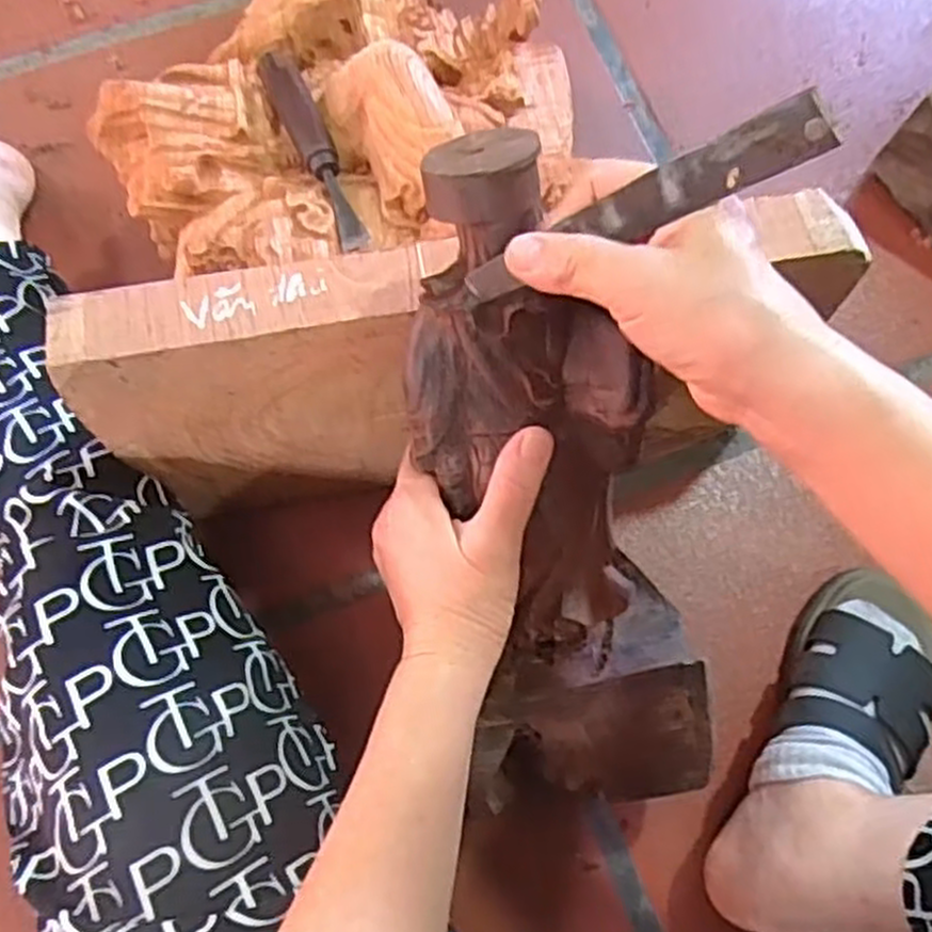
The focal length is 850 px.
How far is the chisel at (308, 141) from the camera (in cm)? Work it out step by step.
Endpoints: (269, 52), (363, 249)
Real size ≈ 13.1 cm
Size in the image = √((363 - 269)² + (249 - 52)²) = 218 px
Distance from the camera = focal length × real size / size in the image = 850 × 13.1 / 218 = 51.1 cm
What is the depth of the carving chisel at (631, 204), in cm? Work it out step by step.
Endpoints: (468, 295), (826, 116)
Real size ≈ 14.3 cm
Size in the image = √((826 - 468)² + (295 - 116)²) = 400 px
Distance from the camera = focal length × real size / size in the image = 850 × 14.3 / 400 = 30.4 cm
